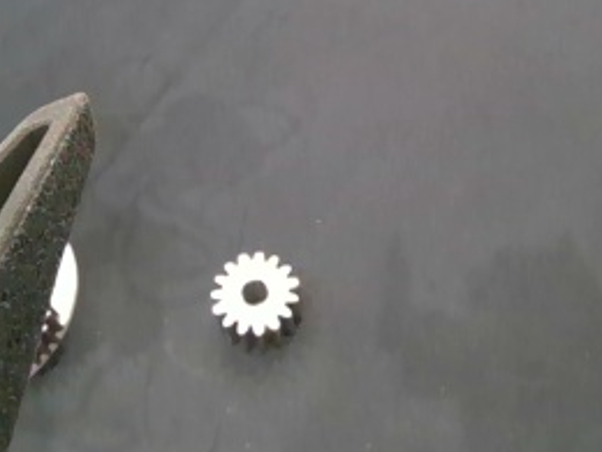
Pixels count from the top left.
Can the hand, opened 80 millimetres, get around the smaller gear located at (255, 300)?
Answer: yes
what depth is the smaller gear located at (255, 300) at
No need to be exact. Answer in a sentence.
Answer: The smaller gear located at (255, 300) sits about 453 millimetres away.
